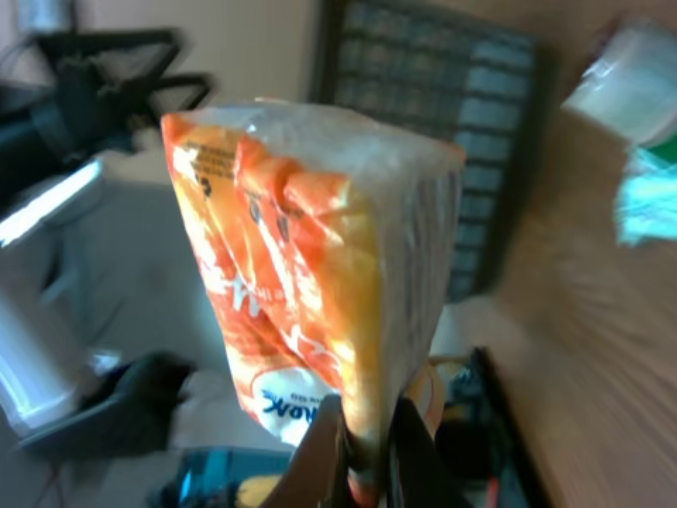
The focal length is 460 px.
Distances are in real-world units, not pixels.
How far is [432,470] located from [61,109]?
42.7 centimetres

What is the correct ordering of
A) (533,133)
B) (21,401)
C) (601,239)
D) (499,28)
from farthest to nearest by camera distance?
(533,133) → (499,28) → (21,401) → (601,239)

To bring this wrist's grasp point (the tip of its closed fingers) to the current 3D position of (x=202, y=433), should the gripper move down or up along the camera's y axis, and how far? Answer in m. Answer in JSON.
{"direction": "down", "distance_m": 0.135}

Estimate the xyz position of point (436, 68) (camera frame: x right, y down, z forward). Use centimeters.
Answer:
(10.2, -19.3, 46.7)

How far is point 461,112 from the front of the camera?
48.9cm

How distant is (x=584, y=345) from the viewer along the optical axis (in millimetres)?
392

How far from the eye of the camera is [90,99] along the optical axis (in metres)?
0.39

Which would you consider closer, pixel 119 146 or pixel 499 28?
pixel 119 146

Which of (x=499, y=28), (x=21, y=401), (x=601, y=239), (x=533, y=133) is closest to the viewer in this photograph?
(x=601, y=239)

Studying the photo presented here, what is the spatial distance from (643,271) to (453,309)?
418mm

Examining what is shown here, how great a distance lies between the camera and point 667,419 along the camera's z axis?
29.2 cm

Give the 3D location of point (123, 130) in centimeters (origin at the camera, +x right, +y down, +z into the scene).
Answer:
(-18.0, -10.4, 39.9)

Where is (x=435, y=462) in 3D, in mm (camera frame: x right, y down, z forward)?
(14, 30, 65)

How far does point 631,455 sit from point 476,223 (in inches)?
11.99

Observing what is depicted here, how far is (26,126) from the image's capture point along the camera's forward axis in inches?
15.27

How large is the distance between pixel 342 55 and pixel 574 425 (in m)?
0.41

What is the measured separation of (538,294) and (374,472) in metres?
0.46

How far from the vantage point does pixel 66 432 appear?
1.387 ft

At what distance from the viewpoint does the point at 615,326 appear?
35.6cm

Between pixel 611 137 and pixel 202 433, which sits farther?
pixel 202 433

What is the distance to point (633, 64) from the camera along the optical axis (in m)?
0.25

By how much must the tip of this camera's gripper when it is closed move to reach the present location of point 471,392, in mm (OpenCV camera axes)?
(154, 134, 448)

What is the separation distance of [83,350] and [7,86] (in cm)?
23.7

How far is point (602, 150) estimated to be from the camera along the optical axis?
402 millimetres

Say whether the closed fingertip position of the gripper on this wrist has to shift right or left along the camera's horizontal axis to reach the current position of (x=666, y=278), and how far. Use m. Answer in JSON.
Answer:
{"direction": "right", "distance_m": 0.228}

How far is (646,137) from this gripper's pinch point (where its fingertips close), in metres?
0.28

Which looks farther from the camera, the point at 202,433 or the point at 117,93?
the point at 202,433
